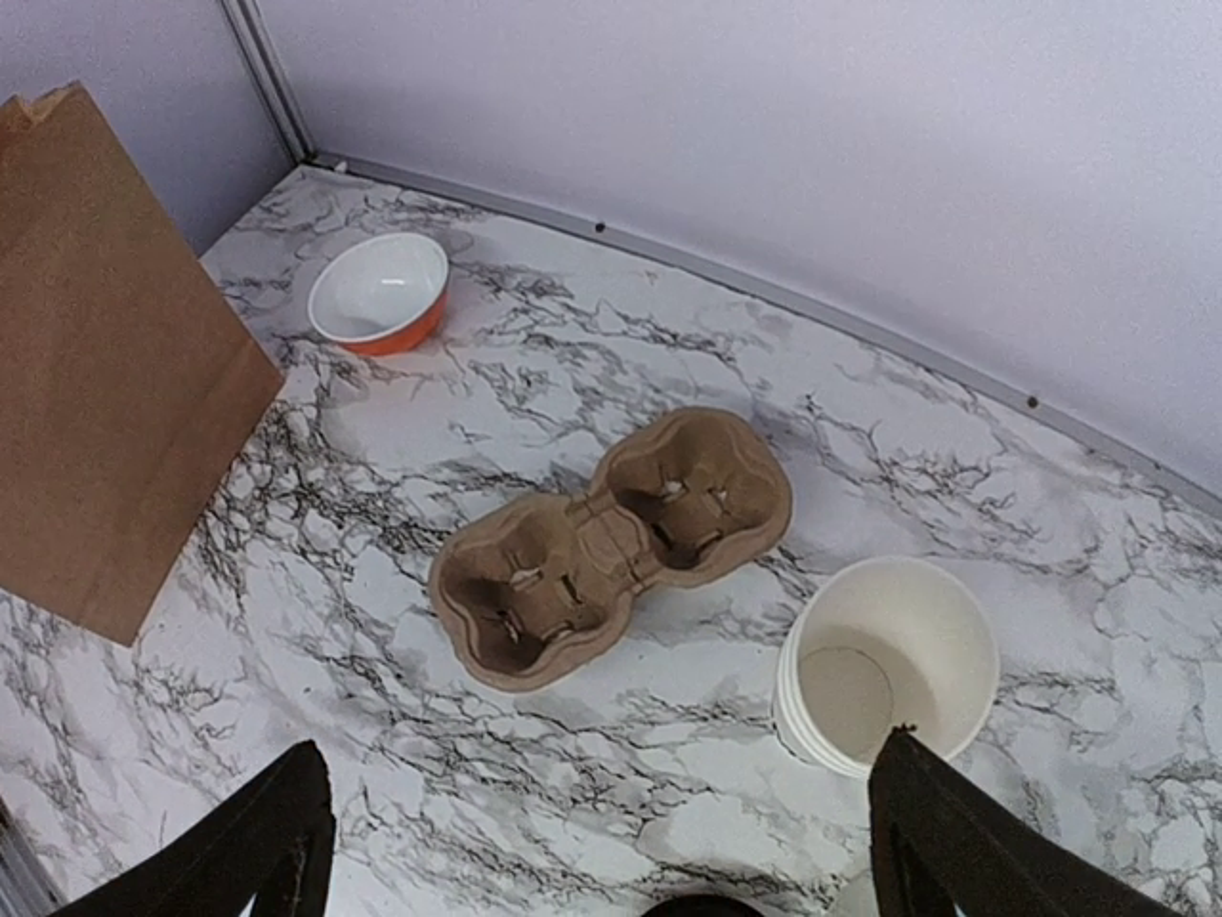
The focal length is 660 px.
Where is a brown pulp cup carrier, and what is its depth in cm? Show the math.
Position in the image: (537, 583)
Edges: (451, 636), (773, 457)
Apparent span = √((773 − 451)² + (636 − 457)²) = 368 px
True span ≈ 21.3 cm
Depth = focal length × true span ÷ apparent span = 660 × 21.3 ÷ 368 = 38.2 cm
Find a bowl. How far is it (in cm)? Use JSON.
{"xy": [379, 297], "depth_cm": 52.4}
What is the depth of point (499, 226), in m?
0.585
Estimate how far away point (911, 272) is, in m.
0.450
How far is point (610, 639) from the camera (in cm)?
34.1
